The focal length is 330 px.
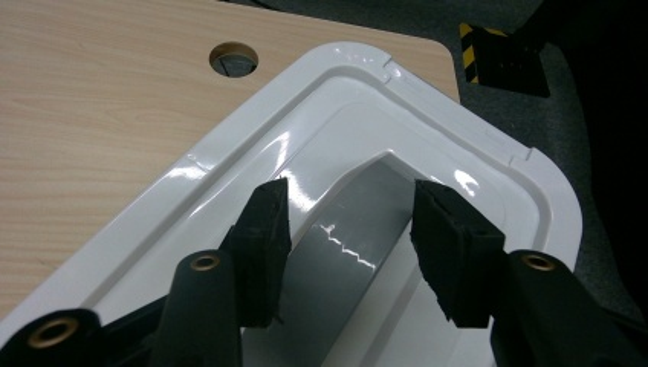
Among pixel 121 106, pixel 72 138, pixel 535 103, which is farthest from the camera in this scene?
pixel 535 103

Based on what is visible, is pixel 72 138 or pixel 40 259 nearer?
pixel 40 259

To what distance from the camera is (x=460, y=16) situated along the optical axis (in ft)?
5.10

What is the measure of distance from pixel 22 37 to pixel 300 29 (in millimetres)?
270

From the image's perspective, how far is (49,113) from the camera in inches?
11.16

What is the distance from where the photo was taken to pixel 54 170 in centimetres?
26.3

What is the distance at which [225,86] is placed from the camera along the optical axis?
328mm

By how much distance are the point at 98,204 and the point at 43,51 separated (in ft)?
0.57

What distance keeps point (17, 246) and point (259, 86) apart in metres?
0.23

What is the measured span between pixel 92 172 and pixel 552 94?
171.8cm

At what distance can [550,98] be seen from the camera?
143.0cm

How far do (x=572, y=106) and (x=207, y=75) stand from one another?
1.64 m

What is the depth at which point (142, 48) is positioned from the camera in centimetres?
33.1

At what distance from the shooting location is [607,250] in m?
1.14

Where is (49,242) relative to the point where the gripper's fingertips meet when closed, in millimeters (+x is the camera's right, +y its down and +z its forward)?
(-208, 37, 128)

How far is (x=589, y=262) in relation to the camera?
1110mm

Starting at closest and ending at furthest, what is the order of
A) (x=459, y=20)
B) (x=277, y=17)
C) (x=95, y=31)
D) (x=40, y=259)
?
(x=40, y=259), (x=95, y=31), (x=277, y=17), (x=459, y=20)

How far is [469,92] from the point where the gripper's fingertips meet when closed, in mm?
1437

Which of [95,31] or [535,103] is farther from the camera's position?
[535,103]

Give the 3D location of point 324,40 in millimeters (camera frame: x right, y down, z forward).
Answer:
(2, -164, 382)

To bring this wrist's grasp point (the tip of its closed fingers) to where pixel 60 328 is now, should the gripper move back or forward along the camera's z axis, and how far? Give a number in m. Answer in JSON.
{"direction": "back", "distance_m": 0.056}

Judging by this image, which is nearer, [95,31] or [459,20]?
[95,31]

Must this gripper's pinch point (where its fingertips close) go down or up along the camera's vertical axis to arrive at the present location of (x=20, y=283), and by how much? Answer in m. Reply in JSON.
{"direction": "down", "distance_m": 0.062}

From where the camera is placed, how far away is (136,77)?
31.5 centimetres

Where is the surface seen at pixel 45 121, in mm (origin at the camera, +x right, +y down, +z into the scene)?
(-236, -52, 280)

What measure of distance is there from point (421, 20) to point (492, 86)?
0.43 meters

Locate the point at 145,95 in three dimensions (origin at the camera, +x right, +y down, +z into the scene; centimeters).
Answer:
(-16.5, -8.2, 30.8)
